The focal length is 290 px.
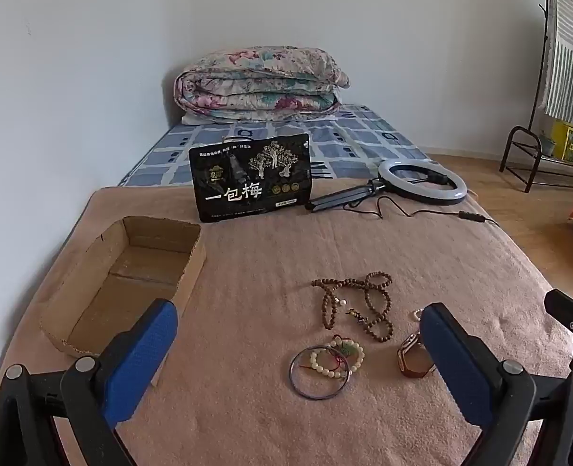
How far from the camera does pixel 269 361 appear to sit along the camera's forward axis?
0.332 meters

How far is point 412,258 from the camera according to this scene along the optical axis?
48.6cm

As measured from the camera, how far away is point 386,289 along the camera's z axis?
0.427m

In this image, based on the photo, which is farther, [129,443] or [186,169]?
[186,169]

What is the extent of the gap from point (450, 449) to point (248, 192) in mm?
537

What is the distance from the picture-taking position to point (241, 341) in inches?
13.96

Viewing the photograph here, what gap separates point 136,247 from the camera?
48.3 cm

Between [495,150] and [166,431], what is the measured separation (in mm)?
2508

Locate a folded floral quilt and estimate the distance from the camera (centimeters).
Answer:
[261,83], 110.6 centimeters

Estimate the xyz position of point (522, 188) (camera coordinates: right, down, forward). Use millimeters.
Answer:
(1595, -282, 1486)

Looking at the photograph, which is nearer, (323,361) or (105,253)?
(323,361)

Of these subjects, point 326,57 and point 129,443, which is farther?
point 326,57

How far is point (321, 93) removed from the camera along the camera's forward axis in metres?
1.158

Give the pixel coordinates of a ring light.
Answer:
(420, 181)

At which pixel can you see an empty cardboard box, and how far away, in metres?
(128, 280), 0.418 metres

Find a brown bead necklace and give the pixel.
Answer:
(385, 303)

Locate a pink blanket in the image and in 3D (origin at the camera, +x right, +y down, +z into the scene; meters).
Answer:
(295,442), at (0.007, 0.220, 0.250)

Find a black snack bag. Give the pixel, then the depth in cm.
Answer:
(252, 176), 55.7 cm

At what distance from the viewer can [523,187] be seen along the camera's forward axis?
148.6cm

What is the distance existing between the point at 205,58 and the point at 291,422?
48.54 inches

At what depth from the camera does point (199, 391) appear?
29.4 cm

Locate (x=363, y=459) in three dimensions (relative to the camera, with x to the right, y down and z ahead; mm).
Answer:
(77, 236, 229)

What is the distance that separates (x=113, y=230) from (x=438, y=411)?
0.549m
